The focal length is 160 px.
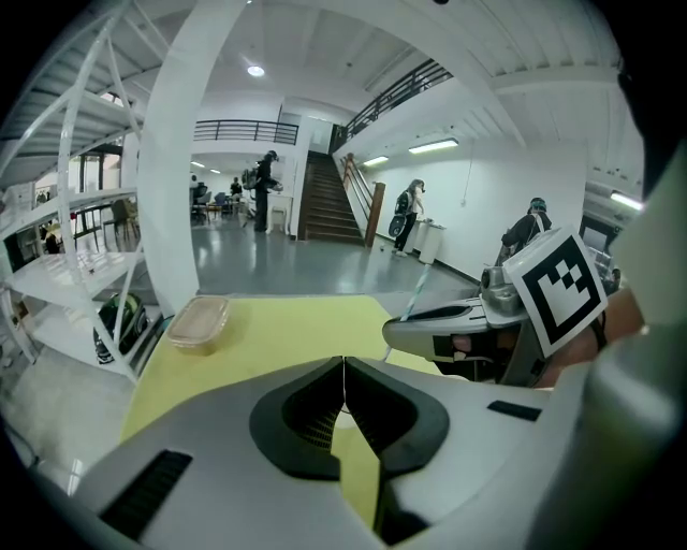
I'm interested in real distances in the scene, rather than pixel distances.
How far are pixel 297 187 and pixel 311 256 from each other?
1.29 metres

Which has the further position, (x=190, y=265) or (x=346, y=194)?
(x=346, y=194)

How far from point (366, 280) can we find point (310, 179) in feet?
6.45

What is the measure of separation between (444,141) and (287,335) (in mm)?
3517

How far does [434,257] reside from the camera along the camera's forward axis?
115.52 inches

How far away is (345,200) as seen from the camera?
3972 millimetres

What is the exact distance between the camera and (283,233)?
3.13 m

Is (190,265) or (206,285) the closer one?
(190,265)

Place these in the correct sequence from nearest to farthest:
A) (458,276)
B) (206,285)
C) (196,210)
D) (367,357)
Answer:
(367,357) → (206,285) → (458,276) → (196,210)

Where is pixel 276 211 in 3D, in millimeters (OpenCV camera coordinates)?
(-1368, -1367, 3147)

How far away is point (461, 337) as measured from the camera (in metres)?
0.11

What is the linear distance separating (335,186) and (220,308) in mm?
4629

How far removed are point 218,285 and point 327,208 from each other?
298.3 cm

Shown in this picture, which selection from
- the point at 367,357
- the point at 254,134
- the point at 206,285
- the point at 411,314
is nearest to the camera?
the point at 411,314

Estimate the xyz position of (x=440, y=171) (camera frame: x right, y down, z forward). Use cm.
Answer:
(207.4, -220.2, 275.9)

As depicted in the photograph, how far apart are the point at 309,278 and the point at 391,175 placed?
13.609ft

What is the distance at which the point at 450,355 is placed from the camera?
115 mm

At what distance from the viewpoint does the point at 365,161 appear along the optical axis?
4398mm

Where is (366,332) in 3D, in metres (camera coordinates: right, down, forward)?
(0.068, 0.155, 0.430)

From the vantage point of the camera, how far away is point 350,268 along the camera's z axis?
2.05 meters

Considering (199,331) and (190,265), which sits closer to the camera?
(199,331)

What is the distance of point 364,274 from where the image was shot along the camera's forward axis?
1943mm

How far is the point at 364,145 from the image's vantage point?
134.41 inches
